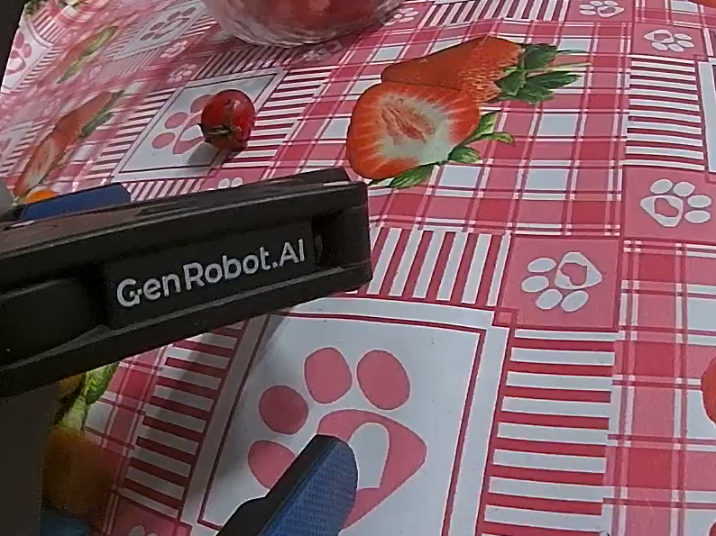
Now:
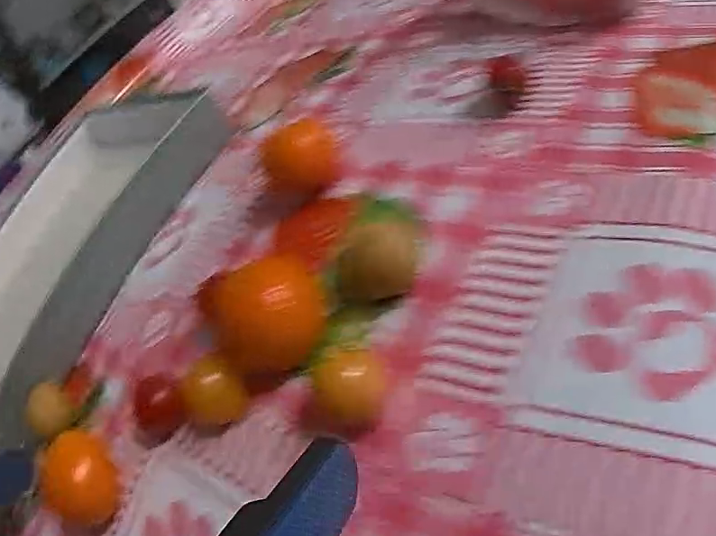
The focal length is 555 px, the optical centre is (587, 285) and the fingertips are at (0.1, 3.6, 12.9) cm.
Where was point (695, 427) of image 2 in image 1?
out of view
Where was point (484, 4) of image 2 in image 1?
[235, 27]
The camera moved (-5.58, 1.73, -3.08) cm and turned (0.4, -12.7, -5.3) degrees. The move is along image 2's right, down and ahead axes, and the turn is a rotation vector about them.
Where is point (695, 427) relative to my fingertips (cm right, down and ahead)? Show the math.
Match in image 1: out of view, so can't triangulate
Depth ≈ 13.9 cm
Right of the camera ≈ 2.8 cm
Down from the camera ≈ 3.7 cm
From the fingertips = (right, down, depth) - fingertips = (2.8, 3.7, 13.9) - (0.1, 3.6, 12.9) = (2.7, 0.1, 1.0) cm
Would closing now pinch that exact spot? maybe
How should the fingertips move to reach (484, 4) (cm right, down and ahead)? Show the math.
Match in image 1: (235, 27)
Lens distortion: too large to triangulate
Depth ≈ 27.8 cm
Right of the camera ≈ -5.7 cm
Down from the camera ≈ -15.7 cm
From the fingertips = (right, down, depth) - fingertips = (-5.7, -15.7, 27.8) - (0.1, 3.6, 12.9) = (-5.8, -19.3, 14.9) cm
Would closing now pinch that exact spot? no
